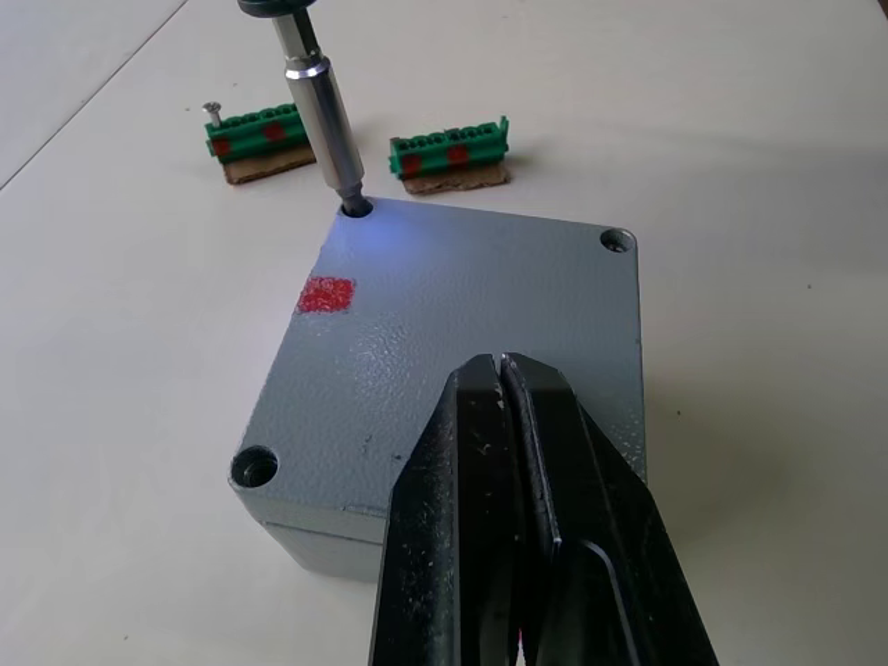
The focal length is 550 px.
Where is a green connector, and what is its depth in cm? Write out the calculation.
Pixel: (430, 153)
Edge pixels: (390, 160), (506, 138)
Size in pixels = √((506 - 390)² + (160 - 138)²) = 118 px
Real size ≈ 4.6 cm
Distance = focal length · real size / size in pixels = 550 · 4.6 / 118 = 21.4 cm
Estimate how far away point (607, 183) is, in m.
0.22
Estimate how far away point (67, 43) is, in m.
0.26
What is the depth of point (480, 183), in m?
0.21
